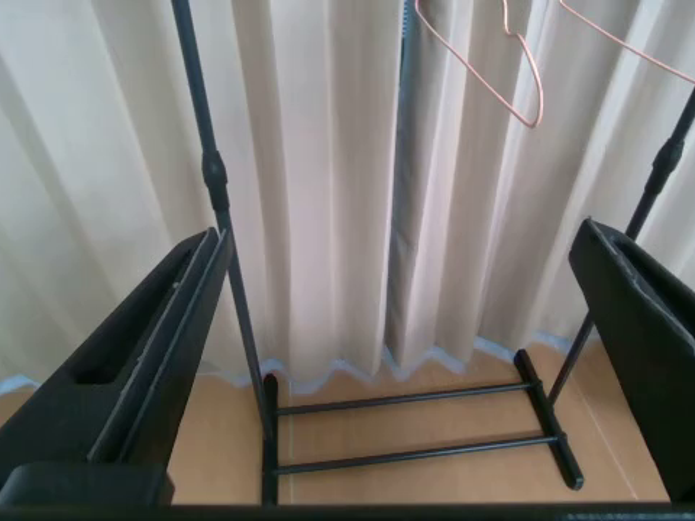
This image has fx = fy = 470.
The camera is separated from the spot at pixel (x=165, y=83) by 31.7 inches.
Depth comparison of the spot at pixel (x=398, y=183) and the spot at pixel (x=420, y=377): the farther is the spot at pixel (x=420, y=377).
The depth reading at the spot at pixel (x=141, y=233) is 40.2 inches.
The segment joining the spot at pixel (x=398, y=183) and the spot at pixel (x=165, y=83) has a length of 18.8 inches.
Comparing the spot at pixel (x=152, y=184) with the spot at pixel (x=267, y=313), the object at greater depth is the spot at pixel (x=267, y=313).
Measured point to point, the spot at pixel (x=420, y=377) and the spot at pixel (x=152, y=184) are 35.8 inches apart.
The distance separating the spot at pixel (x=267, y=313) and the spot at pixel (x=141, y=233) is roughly 14.6 inches.
